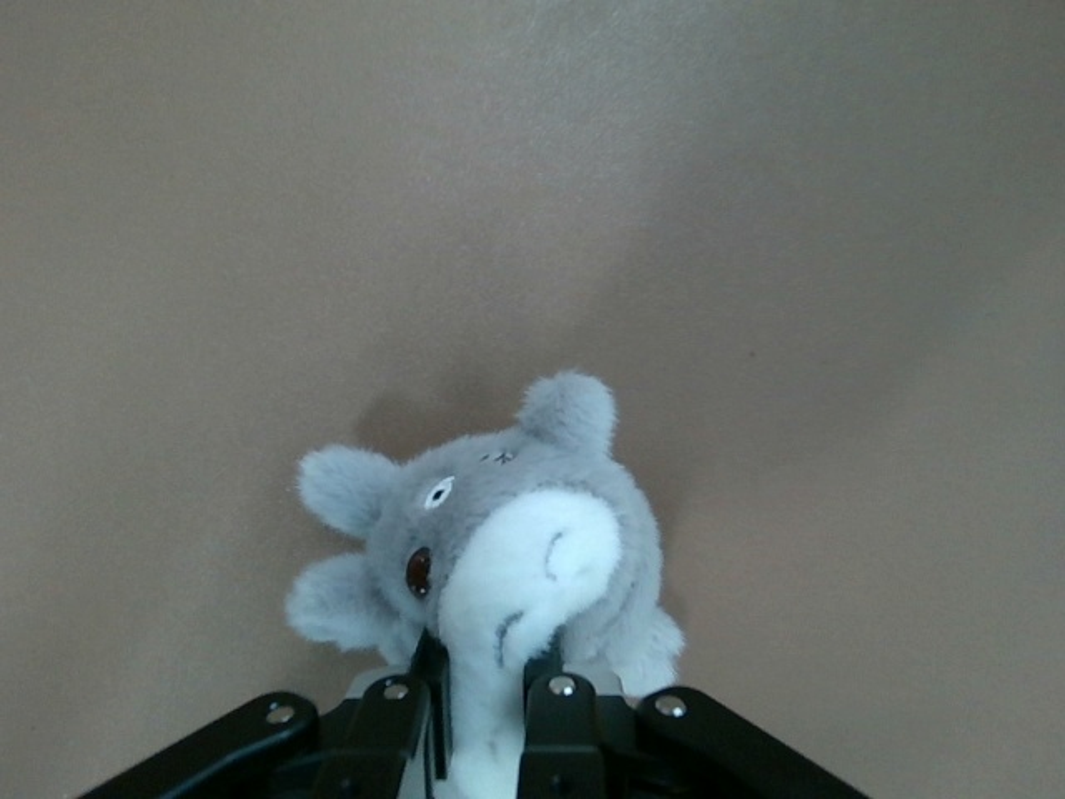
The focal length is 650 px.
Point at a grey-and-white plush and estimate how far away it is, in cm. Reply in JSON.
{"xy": [500, 558], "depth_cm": 12.3}
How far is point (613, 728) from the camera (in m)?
0.11
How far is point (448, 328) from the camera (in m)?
0.19
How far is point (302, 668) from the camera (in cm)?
20.4
